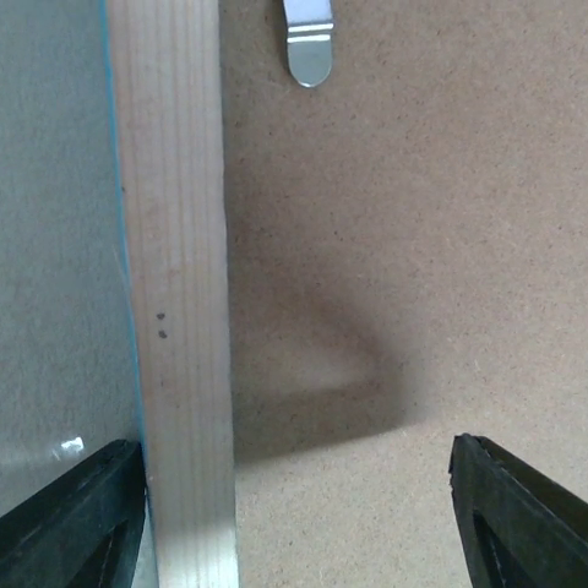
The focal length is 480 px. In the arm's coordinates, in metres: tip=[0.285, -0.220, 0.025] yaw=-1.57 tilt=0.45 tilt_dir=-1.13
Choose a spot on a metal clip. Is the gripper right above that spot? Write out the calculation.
Metal clip: pixel (309, 30)
Going straight down, the gripper lands at: (293, 456)
Error right in the image ~ 0.004 m
Error up in the image ~ 0.079 m
Image right, in the arm's axes = (cos(yaw), sin(yaw)) = (cos(-1.57), sin(-1.57)) = (0.001, -1.000)
Image up, in the arm's axes = (-sin(yaw), cos(yaw)) = (1.000, 0.001)
Move = error right * image right + error up * image up = 0.004 * (0.001, -1.000) + 0.079 * (1.000, 0.001) = (0.079, -0.004) m
New position = tip + move = (0.285, -0.220) + (0.079, -0.004) = (0.364, -0.224) m
Length of the move = sqrt(0.079**2 + (-0.004)**2) = 0.079 m
Lined up (within 0.02 m)? 0.079 >= 0.02, so no
